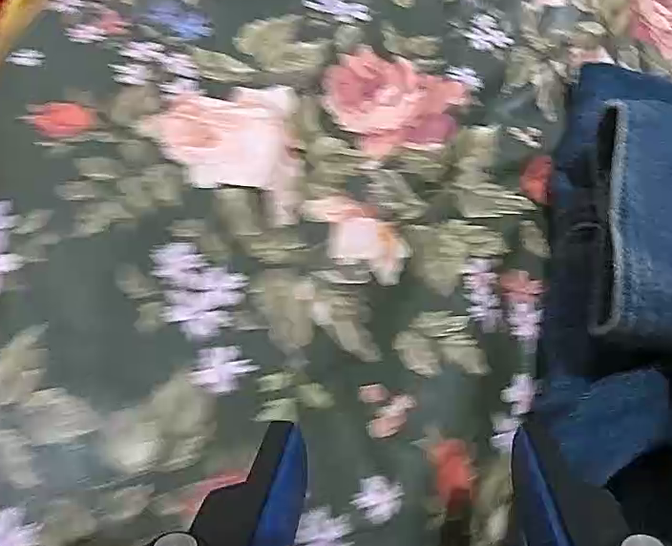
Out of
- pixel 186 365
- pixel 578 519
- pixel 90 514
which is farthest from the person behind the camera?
pixel 186 365

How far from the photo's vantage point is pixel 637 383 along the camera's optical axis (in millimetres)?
157

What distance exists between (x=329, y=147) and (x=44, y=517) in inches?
6.06

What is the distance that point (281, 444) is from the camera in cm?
10.8

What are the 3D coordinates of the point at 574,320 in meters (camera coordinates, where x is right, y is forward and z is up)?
(0.079, 0.185, -0.016)

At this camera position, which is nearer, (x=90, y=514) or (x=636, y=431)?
(x=90, y=514)

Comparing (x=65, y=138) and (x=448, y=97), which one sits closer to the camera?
(x=65, y=138)

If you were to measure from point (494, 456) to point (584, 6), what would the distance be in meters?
0.23

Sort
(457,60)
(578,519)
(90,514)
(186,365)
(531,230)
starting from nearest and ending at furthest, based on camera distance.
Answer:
(578,519) < (90,514) < (186,365) < (531,230) < (457,60)

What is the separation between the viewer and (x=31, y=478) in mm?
114

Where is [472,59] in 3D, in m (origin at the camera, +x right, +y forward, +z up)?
(0.061, 0.253, 0.099)

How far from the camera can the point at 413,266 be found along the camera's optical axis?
0.642ft

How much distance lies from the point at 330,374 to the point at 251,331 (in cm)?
2.5

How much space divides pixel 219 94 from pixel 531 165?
12.9cm

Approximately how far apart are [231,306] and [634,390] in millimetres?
119

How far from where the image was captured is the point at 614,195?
0.16 meters

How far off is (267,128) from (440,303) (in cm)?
8.6

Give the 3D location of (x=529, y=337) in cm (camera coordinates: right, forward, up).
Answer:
(6.7, 19.7, -2.2)

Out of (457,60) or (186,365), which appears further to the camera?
(457,60)

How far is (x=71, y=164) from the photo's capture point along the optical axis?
16.0 centimetres

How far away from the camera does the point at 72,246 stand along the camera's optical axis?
146 millimetres

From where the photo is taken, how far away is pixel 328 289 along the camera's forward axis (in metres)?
0.18

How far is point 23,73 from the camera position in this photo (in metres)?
0.18
